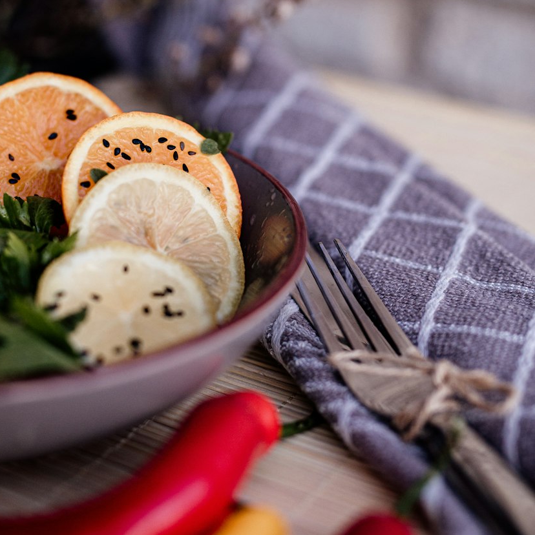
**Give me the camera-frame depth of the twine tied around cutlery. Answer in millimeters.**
Around 427 mm

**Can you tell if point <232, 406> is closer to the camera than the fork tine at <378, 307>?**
Yes

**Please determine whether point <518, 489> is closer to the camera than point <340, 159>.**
Yes

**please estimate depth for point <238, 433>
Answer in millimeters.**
Around 400 mm

